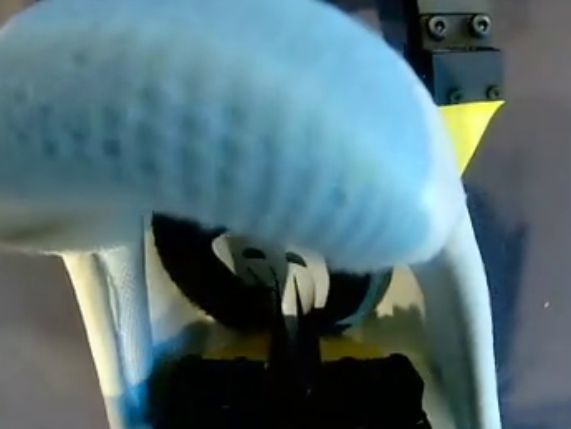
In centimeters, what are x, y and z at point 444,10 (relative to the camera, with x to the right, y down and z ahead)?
(3.8, -4.8, 6.6)

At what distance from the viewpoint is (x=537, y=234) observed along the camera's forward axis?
0.121 m

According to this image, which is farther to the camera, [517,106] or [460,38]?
[517,106]

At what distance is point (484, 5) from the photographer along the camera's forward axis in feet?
0.211

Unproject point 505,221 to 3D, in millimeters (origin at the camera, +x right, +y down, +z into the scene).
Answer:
(89, 4, 122)

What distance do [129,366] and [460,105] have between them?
0.108 meters

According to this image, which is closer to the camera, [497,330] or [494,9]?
[494,9]

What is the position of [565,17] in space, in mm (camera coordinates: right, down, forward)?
(127, -88, 101)

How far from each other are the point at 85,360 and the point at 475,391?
0.192 meters

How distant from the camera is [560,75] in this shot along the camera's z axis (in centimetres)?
10.7

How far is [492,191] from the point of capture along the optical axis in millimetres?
121

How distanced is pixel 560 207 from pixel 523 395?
101 mm

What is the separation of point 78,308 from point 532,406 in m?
0.252

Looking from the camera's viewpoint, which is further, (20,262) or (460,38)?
(20,262)

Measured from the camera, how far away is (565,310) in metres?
0.124

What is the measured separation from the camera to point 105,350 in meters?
0.079

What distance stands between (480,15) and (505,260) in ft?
0.333

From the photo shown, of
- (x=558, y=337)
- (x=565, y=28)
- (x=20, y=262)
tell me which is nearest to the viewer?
(x=565, y=28)

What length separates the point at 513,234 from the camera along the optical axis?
0.402 feet

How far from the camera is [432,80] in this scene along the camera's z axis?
0.072 meters

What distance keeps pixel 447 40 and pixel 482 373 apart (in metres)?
0.085

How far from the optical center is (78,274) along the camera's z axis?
7.7cm

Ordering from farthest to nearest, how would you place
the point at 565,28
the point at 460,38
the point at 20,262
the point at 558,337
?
the point at 20,262 > the point at 558,337 > the point at 565,28 > the point at 460,38
